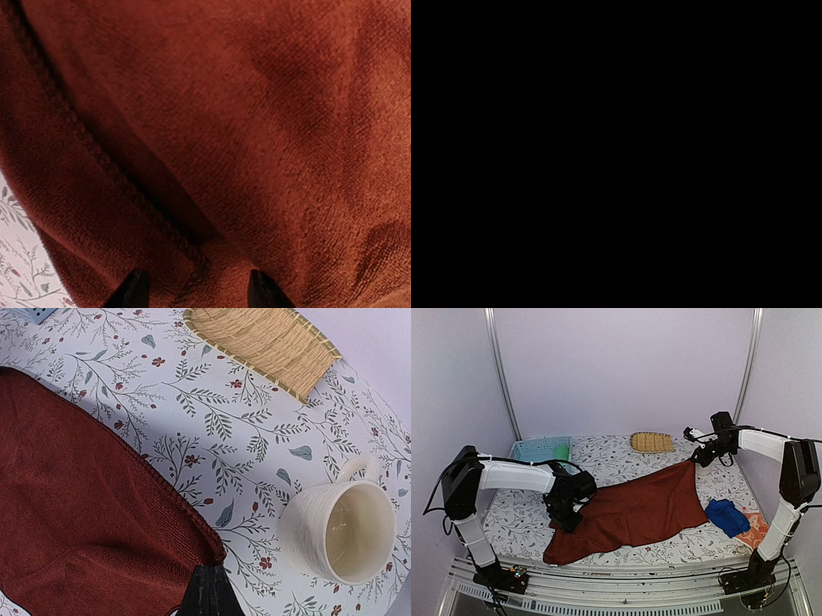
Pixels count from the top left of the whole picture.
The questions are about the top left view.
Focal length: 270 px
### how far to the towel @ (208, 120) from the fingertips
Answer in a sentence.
Right now, the towel @ (208, 120) is 6.2 cm from the gripper tips.

